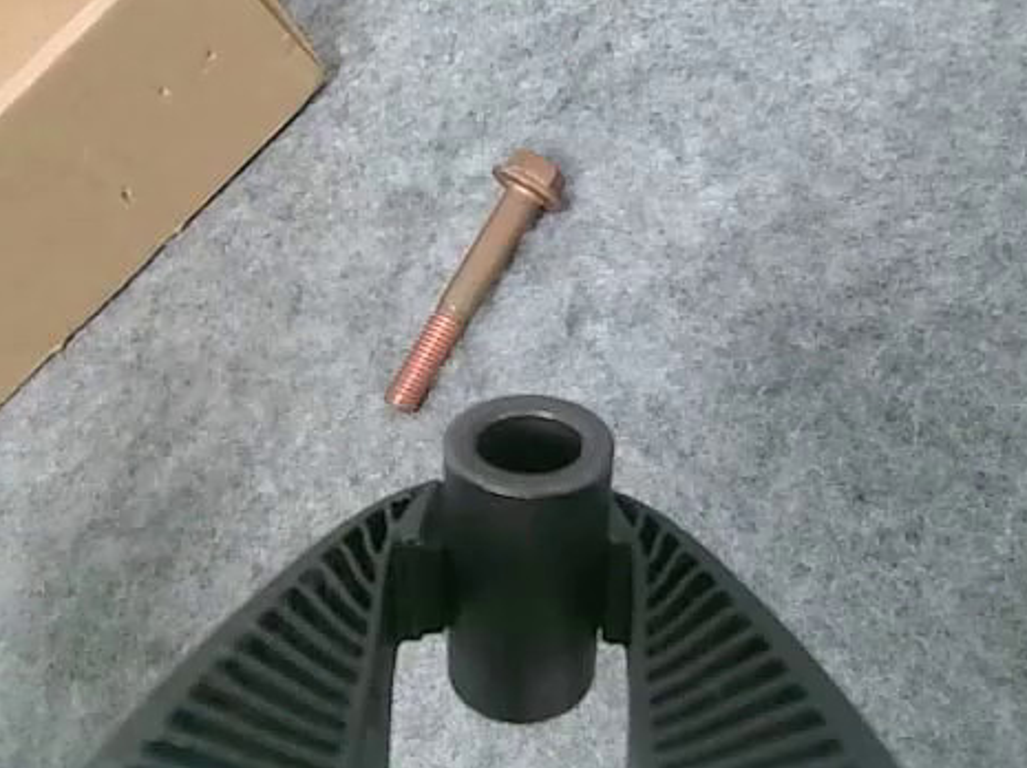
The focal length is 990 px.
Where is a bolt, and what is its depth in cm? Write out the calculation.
Location: (528, 175)
Edge pixels: (397, 371), (546, 162)
Apparent size = √((546 − 397)² + (371 − 162)²) = 257 px
True size ≈ 6.7 cm
Distance = focal length × true size / apparent size = 990 × 6.7 / 257 = 25.8 cm
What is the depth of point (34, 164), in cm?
26.4
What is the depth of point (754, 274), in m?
0.245
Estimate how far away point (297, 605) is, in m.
0.104
